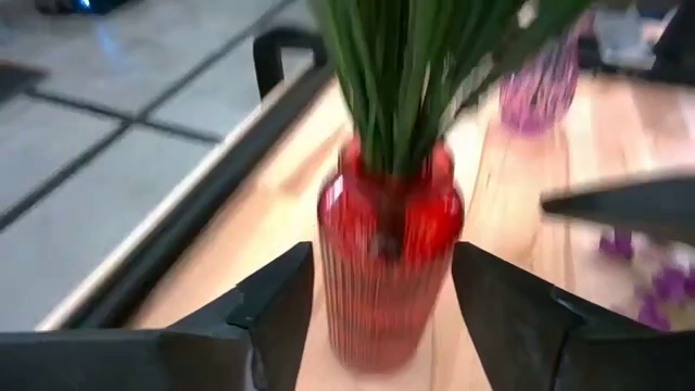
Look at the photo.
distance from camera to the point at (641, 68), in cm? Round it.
38 cm.

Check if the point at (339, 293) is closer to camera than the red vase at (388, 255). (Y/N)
N

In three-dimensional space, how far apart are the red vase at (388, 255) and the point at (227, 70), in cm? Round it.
Approximately 217 cm.

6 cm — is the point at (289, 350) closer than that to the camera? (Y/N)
N

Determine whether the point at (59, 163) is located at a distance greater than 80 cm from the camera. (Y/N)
Y

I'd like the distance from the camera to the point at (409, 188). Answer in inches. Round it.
About 4 in.

